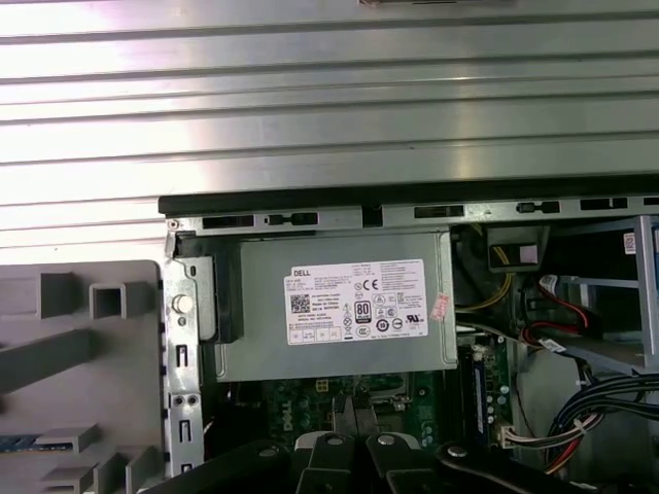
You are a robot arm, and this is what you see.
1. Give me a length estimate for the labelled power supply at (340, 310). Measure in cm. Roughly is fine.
13 cm
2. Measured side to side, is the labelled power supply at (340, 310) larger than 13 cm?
no
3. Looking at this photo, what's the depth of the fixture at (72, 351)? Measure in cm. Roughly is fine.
35 cm
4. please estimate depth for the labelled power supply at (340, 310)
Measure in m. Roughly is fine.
0.22 m
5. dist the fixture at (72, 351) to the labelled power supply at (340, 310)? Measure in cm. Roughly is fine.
26 cm
